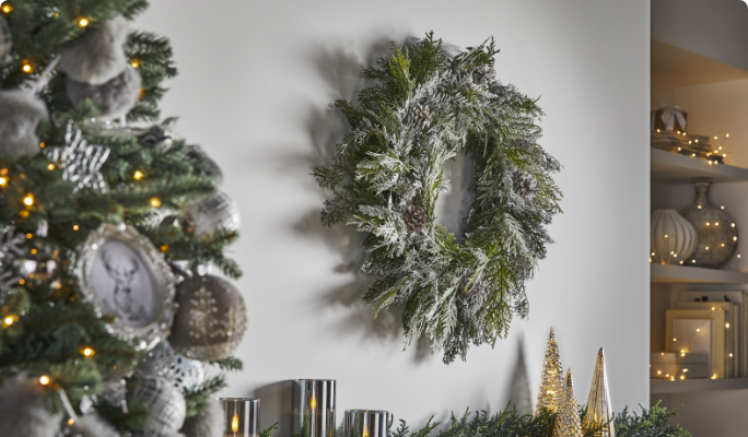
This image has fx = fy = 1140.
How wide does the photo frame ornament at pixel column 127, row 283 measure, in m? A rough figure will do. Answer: ~0.09 m
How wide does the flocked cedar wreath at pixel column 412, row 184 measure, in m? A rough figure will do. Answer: ~0.53 m
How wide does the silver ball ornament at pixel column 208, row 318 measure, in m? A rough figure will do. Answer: ~0.07 m
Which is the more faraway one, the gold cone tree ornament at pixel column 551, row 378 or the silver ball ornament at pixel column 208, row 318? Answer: the gold cone tree ornament
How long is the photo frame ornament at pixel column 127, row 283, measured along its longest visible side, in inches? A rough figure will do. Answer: ~5 in
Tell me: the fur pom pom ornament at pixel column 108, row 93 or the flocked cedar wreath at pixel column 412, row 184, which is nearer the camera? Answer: the fur pom pom ornament
